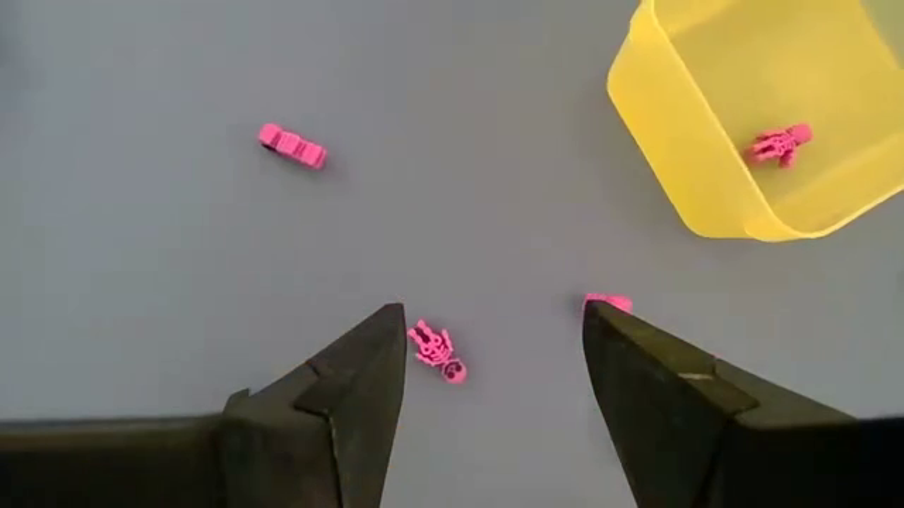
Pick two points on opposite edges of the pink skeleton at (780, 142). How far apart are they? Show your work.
Physical size ~ 1.9 cm
Edge pixels: (780, 130), (780, 165)
Apparent size = 165 - 130 = 35 px
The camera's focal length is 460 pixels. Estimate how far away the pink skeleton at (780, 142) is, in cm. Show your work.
Depth = focal length * physical size / apparent size = 460 * 1.9 / 35 = 25.0 cm
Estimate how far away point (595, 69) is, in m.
0.253
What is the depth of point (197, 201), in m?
0.229
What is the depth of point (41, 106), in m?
0.228
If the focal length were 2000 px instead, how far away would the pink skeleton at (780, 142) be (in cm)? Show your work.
Depth = focal length * physical size / apparent size = 2000 * 1.9 / 35 = 108.6 cm
